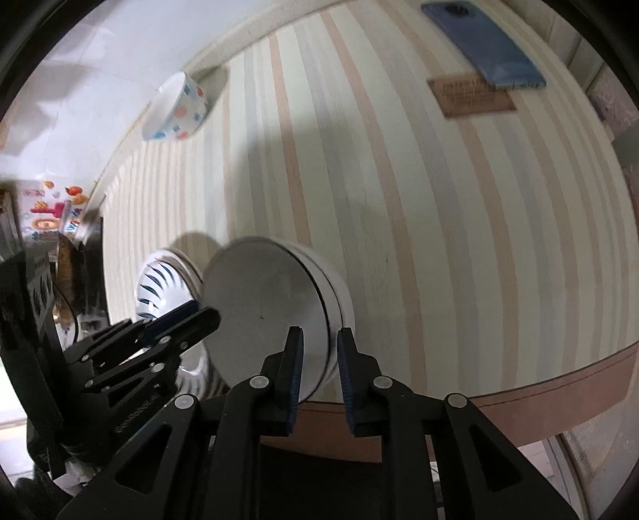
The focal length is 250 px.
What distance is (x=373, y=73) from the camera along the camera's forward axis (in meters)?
0.175

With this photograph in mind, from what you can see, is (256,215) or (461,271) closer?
(461,271)

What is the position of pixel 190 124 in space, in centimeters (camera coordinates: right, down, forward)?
(-17.8, -20.5, 26.6)

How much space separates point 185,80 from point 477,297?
0.406 m

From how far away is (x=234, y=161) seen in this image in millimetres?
250

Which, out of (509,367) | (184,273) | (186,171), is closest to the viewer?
(509,367)

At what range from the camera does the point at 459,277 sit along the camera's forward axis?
0.161 m

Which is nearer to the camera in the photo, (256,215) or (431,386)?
(431,386)

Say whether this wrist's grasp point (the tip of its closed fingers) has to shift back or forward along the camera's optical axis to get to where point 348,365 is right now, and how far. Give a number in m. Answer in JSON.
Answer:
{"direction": "back", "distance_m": 0.043}

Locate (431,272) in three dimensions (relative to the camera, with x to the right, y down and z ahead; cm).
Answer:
(8.4, 0.1, 17.0)

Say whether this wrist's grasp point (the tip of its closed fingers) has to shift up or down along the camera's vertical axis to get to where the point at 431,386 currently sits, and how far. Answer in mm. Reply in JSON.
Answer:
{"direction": "down", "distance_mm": 57}

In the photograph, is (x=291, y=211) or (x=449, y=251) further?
(x=291, y=211)

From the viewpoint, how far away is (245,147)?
0.242 meters

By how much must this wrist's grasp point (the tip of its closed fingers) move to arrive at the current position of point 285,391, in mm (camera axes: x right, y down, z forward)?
(-12, 2, -57)

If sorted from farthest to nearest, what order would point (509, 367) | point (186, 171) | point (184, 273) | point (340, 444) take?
point (186, 171)
point (184, 273)
point (340, 444)
point (509, 367)

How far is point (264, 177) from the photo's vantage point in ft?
0.761

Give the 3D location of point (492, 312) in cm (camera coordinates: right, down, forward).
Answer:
(13.1, 3.0, 15.0)

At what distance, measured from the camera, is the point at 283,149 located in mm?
221

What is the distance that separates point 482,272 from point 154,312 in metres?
0.394

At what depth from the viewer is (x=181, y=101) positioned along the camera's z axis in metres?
0.223

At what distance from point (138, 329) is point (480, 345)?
26.7 centimetres

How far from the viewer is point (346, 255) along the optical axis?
0.653 feet

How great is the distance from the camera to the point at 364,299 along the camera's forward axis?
194 millimetres

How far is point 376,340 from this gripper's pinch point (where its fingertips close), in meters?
0.079

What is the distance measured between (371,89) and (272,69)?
0.141 metres

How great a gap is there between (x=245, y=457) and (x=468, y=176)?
0.674 ft

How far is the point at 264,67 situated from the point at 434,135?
0.231 meters
